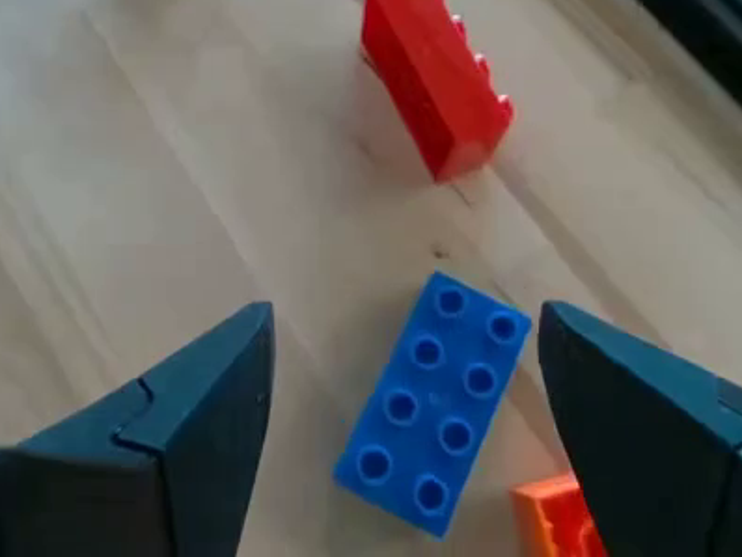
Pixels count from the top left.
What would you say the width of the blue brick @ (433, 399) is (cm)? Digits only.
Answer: 3.2
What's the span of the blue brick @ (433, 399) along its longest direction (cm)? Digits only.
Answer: 6.4
